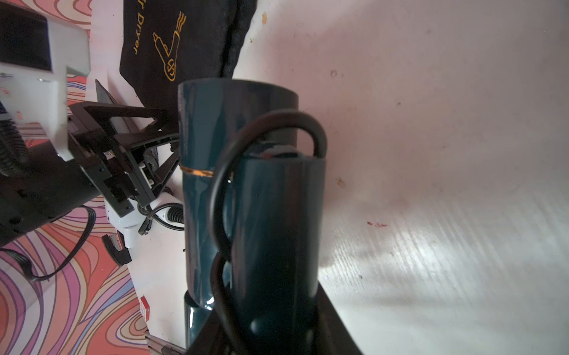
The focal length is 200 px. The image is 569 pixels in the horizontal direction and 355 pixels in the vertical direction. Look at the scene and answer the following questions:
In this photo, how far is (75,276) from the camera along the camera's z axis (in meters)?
0.62

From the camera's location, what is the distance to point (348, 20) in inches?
4.94

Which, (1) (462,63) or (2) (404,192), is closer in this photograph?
(1) (462,63)

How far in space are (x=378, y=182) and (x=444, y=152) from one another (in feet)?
0.12

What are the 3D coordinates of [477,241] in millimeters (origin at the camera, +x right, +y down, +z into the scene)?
(109, 32, 107)

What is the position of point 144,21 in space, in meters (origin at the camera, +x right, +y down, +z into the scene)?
(-0.180, -0.201, 0.274)

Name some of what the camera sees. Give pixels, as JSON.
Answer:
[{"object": "black cord", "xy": [214, 196]}]

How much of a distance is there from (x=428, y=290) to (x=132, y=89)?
0.48 m

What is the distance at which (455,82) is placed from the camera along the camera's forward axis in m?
0.10

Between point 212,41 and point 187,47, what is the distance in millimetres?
47

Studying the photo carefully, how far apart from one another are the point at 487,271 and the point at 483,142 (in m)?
0.07

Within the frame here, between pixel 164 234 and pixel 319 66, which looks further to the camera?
pixel 164 234

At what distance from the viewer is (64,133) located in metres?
0.16

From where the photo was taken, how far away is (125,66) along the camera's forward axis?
34.9cm

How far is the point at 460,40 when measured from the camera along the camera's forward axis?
9.7 cm

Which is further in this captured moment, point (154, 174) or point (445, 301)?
point (154, 174)

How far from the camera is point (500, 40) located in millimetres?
89

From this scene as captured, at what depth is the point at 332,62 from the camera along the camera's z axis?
136 millimetres
